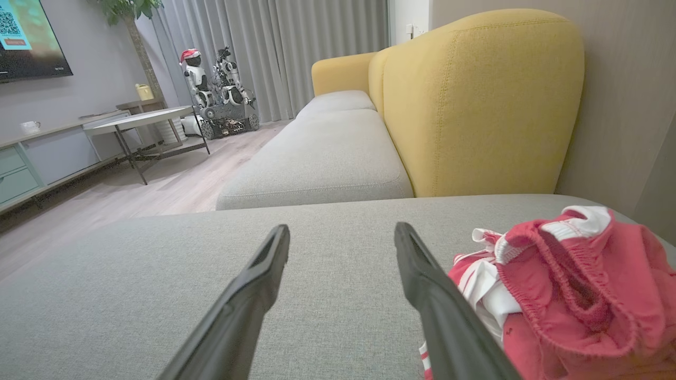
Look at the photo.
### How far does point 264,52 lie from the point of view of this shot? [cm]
334.8

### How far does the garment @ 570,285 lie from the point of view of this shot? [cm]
20.0

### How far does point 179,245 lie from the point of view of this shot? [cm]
43.3

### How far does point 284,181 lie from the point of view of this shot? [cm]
71.7

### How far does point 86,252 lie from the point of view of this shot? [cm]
47.1

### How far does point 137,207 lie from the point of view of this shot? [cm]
158.4

